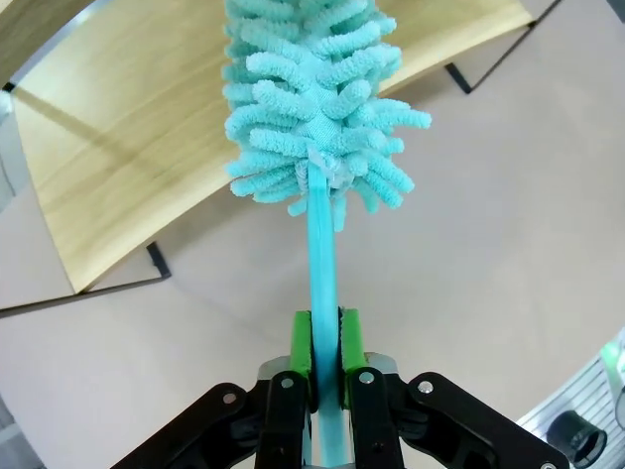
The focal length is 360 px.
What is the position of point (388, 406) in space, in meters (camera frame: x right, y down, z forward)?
(0.020, 0.046, 0.087)

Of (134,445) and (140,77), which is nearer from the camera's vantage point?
(140,77)

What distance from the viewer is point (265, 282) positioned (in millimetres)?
374

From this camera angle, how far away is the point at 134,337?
37.6 centimetres

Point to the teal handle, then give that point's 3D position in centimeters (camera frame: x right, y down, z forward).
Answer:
(320, 274), at (0.3, 1.5, 13.1)

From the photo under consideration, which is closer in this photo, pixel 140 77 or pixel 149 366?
pixel 140 77

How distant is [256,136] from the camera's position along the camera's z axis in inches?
4.58

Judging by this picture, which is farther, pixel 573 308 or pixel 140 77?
pixel 573 308

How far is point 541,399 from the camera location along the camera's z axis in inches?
14.23

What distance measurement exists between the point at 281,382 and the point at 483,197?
0.35 metres

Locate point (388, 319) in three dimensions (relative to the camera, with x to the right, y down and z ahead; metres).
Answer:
(0.081, 0.090, 0.369)

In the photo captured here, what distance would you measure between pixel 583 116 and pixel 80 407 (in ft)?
2.57

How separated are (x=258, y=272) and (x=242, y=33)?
0.28 meters

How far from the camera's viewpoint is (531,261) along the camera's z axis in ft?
1.20

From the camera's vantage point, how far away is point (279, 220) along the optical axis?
375mm

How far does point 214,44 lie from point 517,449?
0.866 ft

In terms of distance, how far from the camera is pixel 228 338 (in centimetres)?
37.3

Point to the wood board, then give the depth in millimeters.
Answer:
(114,183), 213 millimeters

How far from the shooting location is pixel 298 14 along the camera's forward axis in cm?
11.7
